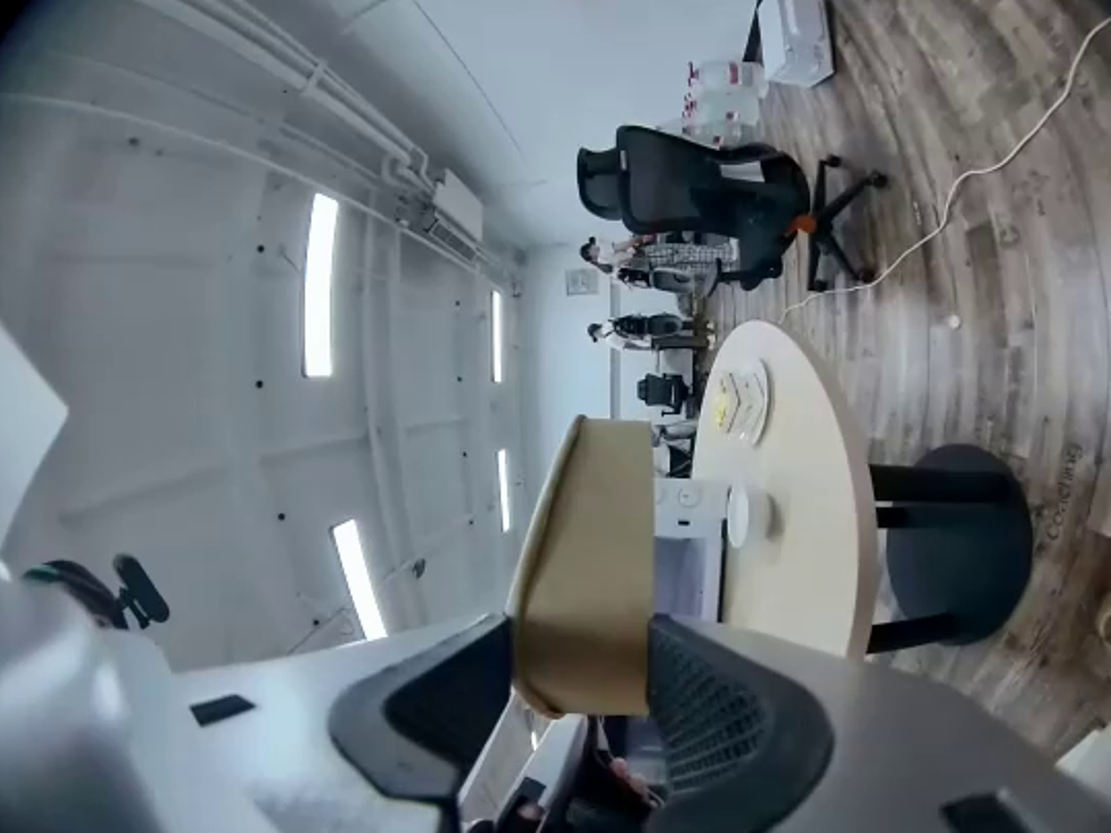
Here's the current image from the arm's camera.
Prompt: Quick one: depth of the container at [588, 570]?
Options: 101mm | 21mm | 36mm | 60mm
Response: 101mm

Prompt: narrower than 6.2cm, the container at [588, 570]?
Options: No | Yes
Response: Yes

